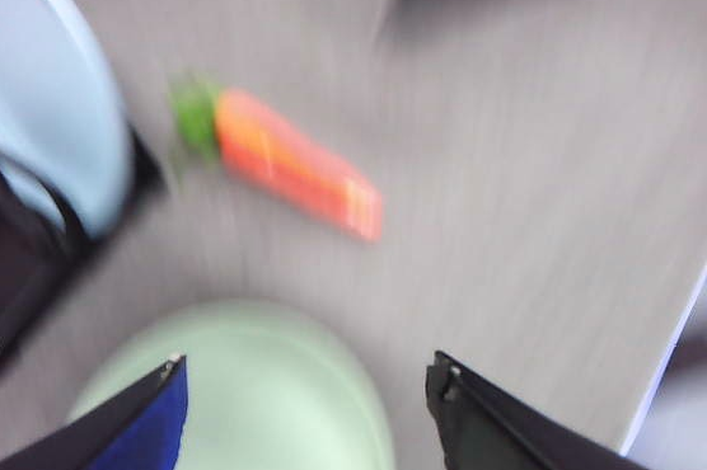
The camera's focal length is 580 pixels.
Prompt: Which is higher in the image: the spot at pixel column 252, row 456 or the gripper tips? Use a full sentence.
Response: In the image, the gripper tips appear higher than the spot at pixel column 252, row 456.

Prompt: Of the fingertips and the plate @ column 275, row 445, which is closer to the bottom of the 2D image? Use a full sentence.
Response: The plate @ column 275, row 445 is closer to the bottom edge than the fingertips.

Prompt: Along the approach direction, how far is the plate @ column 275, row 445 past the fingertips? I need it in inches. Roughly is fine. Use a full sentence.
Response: The axial distance from the jaws to the plate @ column 275, row 445 is 7 inches.

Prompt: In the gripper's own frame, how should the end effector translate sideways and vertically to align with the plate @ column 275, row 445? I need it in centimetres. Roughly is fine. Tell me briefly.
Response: Move 2 centimetres left and 16 centimetres down.

